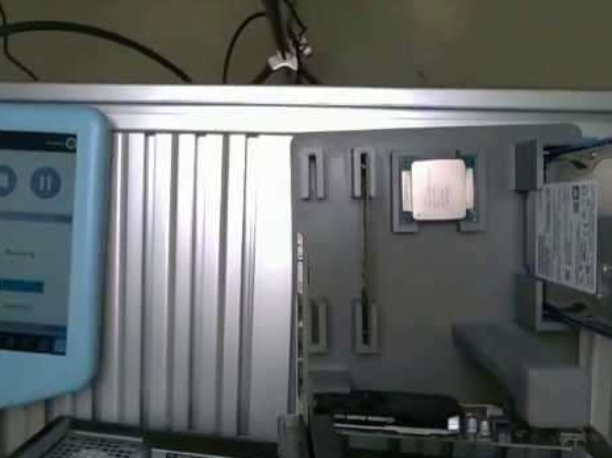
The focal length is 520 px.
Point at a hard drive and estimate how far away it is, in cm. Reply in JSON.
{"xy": [600, 248], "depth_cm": 27.8}
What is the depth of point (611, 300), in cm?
26.8
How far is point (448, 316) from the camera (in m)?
0.387
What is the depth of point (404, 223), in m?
0.377
